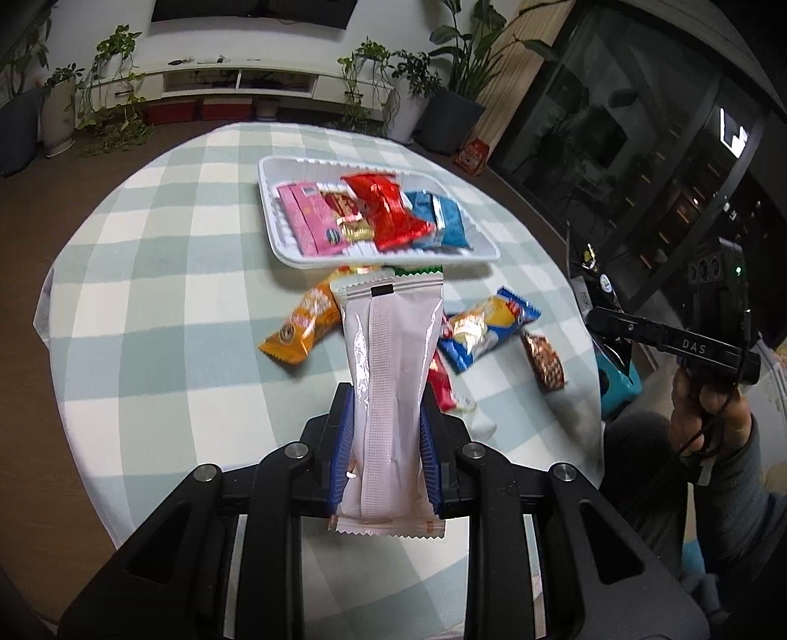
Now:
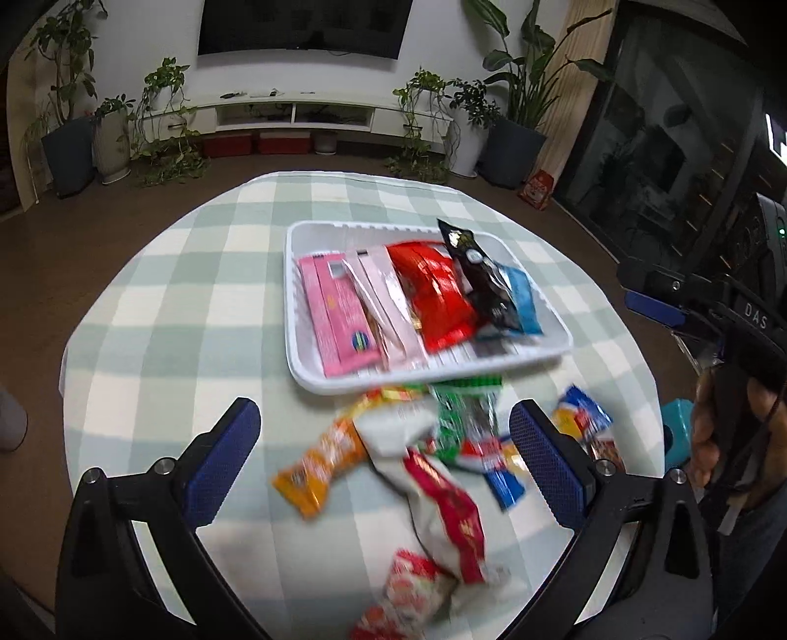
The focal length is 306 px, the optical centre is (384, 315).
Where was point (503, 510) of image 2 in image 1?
[457, 372]
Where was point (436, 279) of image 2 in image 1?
[385, 198]
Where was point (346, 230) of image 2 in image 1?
[306, 165]
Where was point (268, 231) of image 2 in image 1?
[236, 167]
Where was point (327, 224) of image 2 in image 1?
[291, 159]
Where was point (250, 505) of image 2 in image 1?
[241, 370]
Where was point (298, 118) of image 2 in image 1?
[242, 85]
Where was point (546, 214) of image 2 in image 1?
[480, 179]
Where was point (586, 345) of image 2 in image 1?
[513, 265]
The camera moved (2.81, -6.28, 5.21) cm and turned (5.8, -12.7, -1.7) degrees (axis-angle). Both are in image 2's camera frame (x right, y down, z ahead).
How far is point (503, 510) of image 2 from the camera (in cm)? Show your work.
In image 1: (457, 372)
Lens distortion: too large to triangulate
Depth ≈ 17.4 cm
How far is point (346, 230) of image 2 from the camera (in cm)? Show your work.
In image 1: (306, 165)
Lens distortion: too large to triangulate
Depth ≈ 31.7 cm
